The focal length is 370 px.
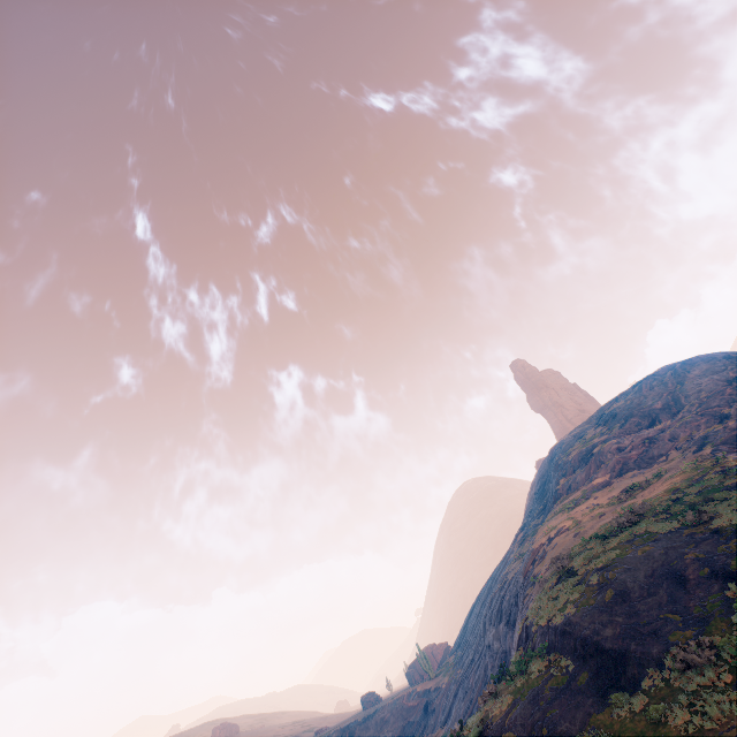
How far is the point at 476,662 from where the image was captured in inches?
1455

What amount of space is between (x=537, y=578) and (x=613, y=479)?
19.5m

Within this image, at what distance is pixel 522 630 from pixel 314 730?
7288 centimetres

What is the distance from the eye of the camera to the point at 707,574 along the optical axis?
13.4 meters

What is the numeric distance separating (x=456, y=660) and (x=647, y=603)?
43103 mm

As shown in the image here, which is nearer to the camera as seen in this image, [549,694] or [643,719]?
[643,719]

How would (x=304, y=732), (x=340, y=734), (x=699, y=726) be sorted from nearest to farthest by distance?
1. (x=699, y=726)
2. (x=340, y=734)
3. (x=304, y=732)

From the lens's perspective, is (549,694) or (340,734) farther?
(340,734)

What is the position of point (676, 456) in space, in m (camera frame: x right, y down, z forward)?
(26.70, 7.64, 31.94)

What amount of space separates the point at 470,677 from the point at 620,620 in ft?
99.9

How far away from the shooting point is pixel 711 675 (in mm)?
9867

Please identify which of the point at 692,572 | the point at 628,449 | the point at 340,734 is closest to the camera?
the point at 692,572

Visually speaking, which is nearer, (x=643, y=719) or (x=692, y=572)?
(x=643, y=719)

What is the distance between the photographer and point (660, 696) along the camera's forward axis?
34.2 feet

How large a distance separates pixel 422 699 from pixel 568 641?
4326 cm

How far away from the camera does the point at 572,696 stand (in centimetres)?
1221

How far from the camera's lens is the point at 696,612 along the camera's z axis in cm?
1230

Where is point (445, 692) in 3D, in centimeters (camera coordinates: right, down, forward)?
(867, 3670, 4172)

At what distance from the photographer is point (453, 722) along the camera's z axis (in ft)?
111

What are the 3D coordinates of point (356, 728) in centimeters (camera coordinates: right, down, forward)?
(-160, 4776, 4891)

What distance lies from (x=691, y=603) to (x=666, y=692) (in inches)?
145

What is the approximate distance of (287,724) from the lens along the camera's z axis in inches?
2933

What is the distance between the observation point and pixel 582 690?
12227 millimetres
